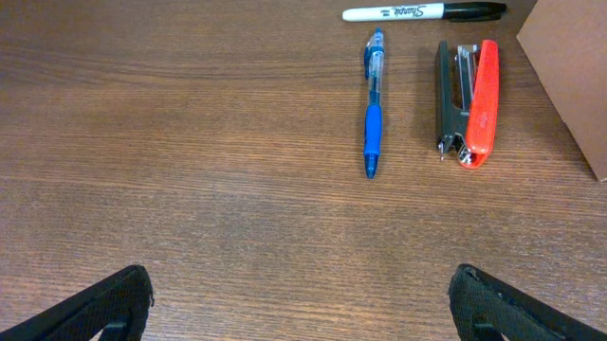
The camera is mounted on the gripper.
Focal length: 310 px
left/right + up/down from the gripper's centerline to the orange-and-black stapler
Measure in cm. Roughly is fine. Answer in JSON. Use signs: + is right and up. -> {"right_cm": 12, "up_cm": 3}
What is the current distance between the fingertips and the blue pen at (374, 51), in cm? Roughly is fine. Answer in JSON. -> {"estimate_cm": 21}
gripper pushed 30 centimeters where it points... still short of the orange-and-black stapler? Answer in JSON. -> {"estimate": false}
